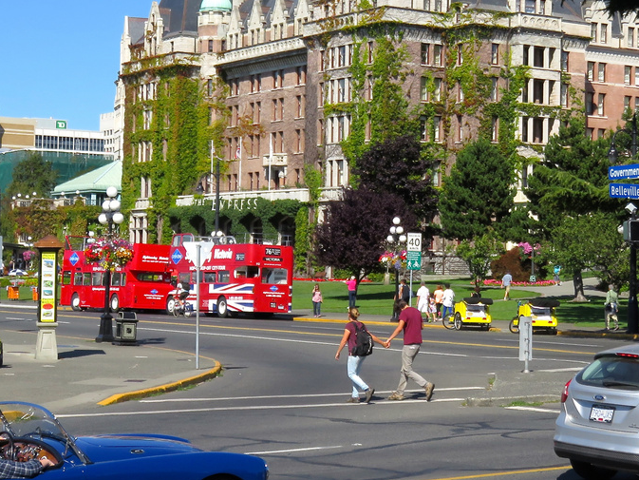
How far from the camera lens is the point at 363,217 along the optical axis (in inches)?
2900

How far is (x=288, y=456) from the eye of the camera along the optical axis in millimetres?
15364

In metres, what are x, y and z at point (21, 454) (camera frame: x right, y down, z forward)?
(-2.06, 1.49, 9.24)

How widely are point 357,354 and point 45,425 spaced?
12435mm

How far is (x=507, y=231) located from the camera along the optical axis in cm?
7665

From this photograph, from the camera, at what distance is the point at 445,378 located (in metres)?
27.2

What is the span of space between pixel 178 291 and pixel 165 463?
52.3 metres

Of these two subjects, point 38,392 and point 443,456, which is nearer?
point 443,456

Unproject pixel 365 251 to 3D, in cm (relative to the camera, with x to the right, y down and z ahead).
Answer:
(265, 65, 7366)

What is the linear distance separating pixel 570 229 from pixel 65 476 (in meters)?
50.0

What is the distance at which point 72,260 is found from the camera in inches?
2295

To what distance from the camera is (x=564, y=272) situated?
219ft

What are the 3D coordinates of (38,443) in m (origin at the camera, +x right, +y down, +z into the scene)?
(-1.97, 1.43, 9.34)

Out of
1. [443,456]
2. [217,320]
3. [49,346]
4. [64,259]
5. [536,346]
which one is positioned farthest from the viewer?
[64,259]

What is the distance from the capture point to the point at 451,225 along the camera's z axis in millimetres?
78922

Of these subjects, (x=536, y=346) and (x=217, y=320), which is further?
(x=217, y=320)

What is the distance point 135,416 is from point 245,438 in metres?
3.56

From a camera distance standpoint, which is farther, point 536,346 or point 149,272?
point 149,272

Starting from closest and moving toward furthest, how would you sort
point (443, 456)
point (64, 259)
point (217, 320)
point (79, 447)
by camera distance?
point (79, 447), point (443, 456), point (217, 320), point (64, 259)

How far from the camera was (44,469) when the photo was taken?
920cm

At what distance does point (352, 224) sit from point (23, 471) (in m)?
65.1

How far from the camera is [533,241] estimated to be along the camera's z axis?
76205mm

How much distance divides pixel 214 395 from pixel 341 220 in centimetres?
5048
